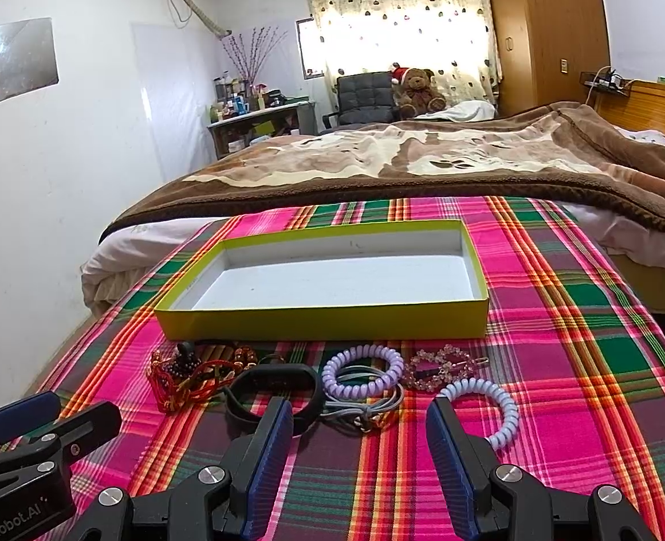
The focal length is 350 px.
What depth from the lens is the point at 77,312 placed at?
1302 millimetres

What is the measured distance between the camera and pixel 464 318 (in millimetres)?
229

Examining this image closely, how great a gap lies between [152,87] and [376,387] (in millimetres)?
2325

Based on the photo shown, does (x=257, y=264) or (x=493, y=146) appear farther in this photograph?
(x=493, y=146)

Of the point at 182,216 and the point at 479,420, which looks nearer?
the point at 479,420

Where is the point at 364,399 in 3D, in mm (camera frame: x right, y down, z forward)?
(19, 77, 202)

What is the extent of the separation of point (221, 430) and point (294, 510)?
0.078 metres

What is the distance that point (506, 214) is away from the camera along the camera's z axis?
0.421m

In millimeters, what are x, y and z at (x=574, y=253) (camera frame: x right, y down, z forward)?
(258, -27, 315)

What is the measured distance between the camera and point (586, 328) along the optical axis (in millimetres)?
219

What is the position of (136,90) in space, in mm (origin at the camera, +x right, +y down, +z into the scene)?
(-1155, -1095, 1645)

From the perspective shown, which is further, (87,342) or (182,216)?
(182,216)

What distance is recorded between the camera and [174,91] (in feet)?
6.589

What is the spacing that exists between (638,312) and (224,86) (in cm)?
301.0

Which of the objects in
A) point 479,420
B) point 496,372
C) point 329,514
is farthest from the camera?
point 496,372

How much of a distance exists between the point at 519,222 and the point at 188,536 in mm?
451

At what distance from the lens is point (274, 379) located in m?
0.223

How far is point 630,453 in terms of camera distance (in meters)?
0.123

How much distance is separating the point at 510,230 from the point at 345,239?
0.197 meters

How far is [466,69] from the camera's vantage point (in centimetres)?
224.7

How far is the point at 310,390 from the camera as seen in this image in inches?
8.79

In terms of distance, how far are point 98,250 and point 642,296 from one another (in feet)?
4.279

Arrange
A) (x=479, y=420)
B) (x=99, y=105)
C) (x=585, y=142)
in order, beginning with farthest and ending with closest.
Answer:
(x=99, y=105) > (x=585, y=142) > (x=479, y=420)
